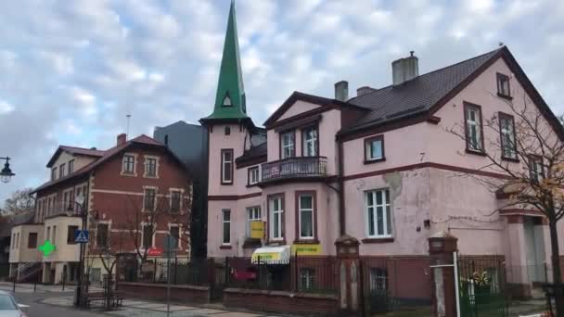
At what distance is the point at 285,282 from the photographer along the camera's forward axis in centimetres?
2644

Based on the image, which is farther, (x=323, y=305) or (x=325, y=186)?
(x=325, y=186)

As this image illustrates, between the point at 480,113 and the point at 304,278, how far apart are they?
11.3 metres

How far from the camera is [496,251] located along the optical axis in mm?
23828

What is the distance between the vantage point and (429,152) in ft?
73.4

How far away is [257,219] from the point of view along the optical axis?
33.6m

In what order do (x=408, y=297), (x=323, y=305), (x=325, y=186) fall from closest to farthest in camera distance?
(x=323, y=305), (x=408, y=297), (x=325, y=186)

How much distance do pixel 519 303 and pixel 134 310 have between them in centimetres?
1556

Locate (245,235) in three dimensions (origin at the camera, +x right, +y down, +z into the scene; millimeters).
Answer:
(-2299, 4860, 33969)

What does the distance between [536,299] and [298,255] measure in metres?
10.5

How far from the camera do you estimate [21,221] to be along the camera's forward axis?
67.6m

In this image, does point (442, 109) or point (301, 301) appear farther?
point (442, 109)

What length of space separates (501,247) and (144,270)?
19.6 m

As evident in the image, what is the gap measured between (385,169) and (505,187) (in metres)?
5.24

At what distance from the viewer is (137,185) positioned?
49.8 metres

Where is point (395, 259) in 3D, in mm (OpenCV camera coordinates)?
(4755, 4251, 22656)

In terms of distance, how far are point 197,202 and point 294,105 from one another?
79.6 ft

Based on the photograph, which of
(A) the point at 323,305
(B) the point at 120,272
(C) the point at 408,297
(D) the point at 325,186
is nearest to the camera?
(A) the point at 323,305

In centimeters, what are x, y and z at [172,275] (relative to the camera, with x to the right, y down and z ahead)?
(-572, 611, 2819)

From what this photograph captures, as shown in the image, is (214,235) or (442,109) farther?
(214,235)

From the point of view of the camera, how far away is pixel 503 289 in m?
17.5

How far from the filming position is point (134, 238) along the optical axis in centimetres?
4472

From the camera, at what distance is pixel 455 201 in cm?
2277
